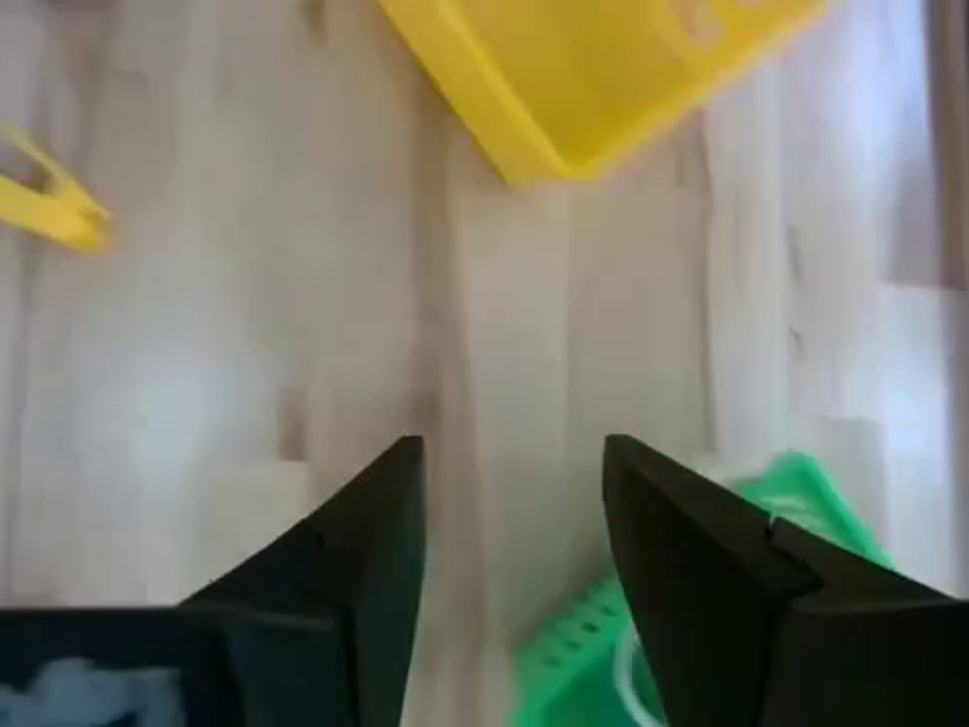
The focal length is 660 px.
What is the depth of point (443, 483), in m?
0.220
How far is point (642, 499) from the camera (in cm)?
8.8
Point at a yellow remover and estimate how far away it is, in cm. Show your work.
Location: (33, 196)
Opposite edges: (13, 225), (64, 168)
Apparent size = sqrt((64 - 13)^2 + (225 - 168)^2) = 76 px
True size: about 2.2 cm
Depth = focal length * true size / apparent size = 660 * 2.2 / 76 = 19.1 cm
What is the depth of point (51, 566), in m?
0.193
